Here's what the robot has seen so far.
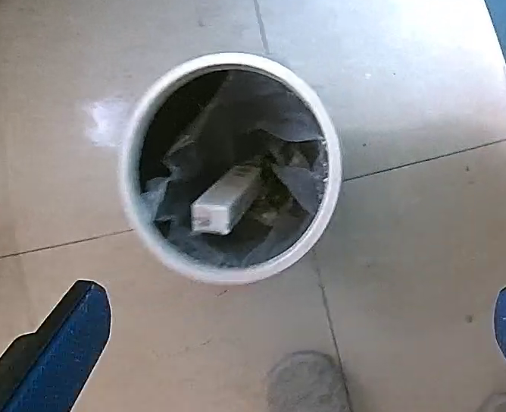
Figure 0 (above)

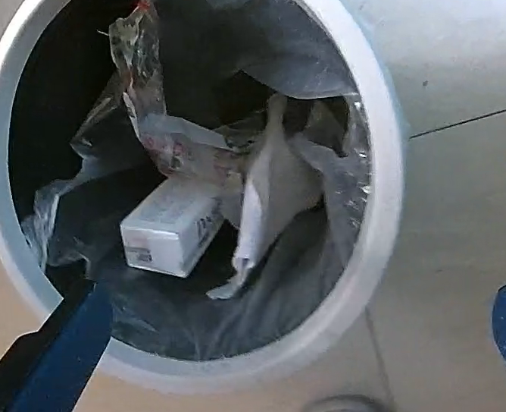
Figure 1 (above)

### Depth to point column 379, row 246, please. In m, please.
0.189 m.

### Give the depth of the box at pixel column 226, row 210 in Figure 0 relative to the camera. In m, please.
0.560 m.

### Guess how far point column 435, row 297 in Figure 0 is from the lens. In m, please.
0.683 m.

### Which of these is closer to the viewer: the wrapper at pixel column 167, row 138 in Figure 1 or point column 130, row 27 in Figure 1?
Point column 130, row 27 in Figure 1.

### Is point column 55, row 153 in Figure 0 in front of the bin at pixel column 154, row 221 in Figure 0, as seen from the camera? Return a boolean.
False

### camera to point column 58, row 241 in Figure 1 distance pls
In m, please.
0.275 m.

